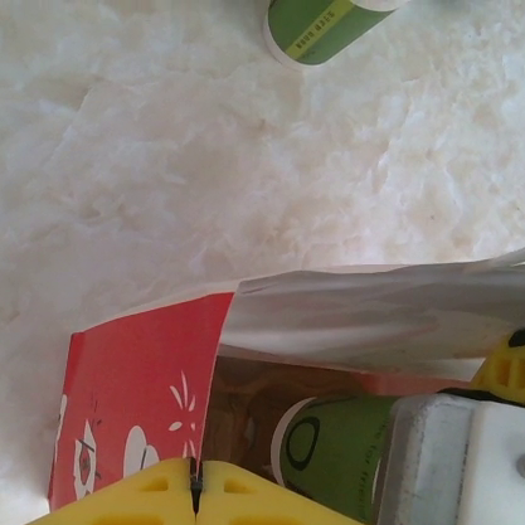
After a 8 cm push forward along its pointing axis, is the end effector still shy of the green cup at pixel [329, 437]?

yes

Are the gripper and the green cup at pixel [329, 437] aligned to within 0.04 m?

no

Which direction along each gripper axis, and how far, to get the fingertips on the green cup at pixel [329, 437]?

right by 5.9 cm, down by 7.8 cm and forward by 10.4 cm

